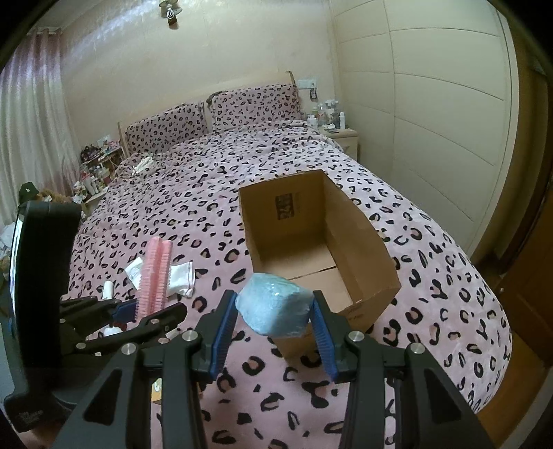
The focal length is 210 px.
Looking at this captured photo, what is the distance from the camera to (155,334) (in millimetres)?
116

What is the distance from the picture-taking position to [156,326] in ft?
0.41

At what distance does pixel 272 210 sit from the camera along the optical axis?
0.36 meters

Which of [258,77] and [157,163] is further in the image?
[258,77]

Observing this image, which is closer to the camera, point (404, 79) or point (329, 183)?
point (329, 183)

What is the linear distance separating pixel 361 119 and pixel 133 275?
5.871 feet

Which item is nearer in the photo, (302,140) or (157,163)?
(302,140)

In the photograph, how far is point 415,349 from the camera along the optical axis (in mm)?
60

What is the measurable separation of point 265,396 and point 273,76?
2.00m

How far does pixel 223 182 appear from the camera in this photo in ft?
2.54

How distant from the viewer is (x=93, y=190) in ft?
4.54

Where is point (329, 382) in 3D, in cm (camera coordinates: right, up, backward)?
(8.7, -21.5, -25.2)

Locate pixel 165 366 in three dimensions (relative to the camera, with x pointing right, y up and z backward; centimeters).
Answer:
(-3.6, -4.4, -5.7)

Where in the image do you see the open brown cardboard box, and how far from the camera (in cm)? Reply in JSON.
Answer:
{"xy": [359, 241], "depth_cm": 27.3}

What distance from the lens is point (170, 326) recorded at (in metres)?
0.14

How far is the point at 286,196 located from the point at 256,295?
0.893 ft

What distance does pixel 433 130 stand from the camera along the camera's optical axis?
0.75 metres

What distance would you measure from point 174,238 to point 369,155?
157.0 centimetres
